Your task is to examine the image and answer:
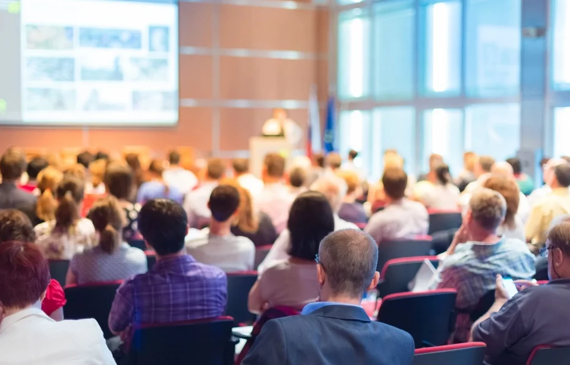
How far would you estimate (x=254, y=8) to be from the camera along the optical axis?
13430mm

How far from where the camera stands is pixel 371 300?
19.6 feet

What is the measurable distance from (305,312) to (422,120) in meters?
10.6

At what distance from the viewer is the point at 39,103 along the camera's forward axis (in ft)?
38.1

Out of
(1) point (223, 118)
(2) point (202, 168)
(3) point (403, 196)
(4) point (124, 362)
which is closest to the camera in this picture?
(4) point (124, 362)

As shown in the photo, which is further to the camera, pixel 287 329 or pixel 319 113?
pixel 319 113

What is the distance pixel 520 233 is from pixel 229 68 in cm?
943

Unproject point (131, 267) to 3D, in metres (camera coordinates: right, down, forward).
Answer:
(-0.87, 0.49, 3.96)

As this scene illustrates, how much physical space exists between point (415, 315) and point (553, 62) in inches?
275

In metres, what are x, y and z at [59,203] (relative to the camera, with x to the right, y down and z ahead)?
(-1.45, 0.13, 4.48)

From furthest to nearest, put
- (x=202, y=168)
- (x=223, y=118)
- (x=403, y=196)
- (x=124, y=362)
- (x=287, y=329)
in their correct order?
(x=223, y=118), (x=202, y=168), (x=403, y=196), (x=124, y=362), (x=287, y=329)

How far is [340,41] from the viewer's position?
558 inches

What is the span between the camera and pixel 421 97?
12258mm

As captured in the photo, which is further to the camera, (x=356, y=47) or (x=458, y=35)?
(x=356, y=47)

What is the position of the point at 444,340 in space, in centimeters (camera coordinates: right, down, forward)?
(84, 84, 369)

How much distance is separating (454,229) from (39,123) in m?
7.75

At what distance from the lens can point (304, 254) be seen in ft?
11.2

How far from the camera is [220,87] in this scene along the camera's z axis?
1320 centimetres

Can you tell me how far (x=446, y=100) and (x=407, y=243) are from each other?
6871mm

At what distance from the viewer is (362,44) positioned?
13742 mm

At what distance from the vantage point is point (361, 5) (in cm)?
1353

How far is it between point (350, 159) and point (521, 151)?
237 centimetres

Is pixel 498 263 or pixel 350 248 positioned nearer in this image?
pixel 350 248
